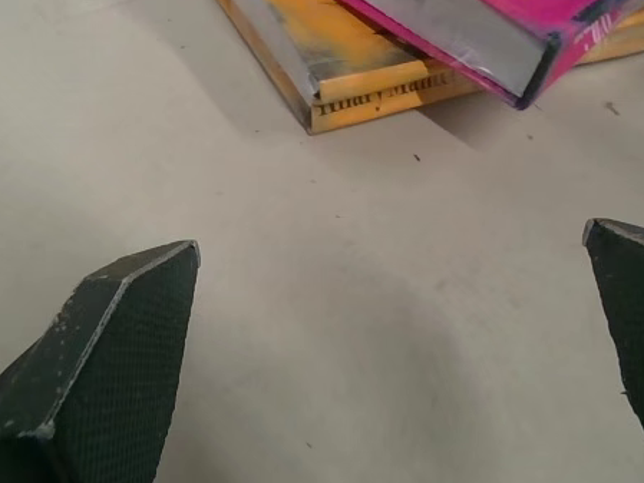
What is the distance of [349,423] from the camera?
0.438 ft

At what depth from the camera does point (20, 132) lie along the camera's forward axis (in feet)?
0.570

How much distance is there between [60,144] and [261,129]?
62 mm

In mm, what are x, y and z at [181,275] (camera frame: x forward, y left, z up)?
(95, 23, -6)

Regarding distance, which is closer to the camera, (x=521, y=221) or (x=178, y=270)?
(x=178, y=270)

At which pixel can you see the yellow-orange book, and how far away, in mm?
(310, 42), 187 mm

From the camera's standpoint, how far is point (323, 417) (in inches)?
5.25

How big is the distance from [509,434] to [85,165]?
0.457 feet

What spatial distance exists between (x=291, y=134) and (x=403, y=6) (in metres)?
0.057

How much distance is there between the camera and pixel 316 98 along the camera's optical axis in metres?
0.183

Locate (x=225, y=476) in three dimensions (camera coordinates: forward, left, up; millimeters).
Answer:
(122, 20, -50)

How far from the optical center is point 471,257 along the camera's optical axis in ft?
0.558

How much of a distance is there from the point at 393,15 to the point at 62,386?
16.9 cm

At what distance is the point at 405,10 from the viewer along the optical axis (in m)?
0.187

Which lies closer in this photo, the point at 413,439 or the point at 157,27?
the point at 413,439

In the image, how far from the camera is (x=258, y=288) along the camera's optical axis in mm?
152

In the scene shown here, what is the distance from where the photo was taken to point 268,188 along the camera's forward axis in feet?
0.574
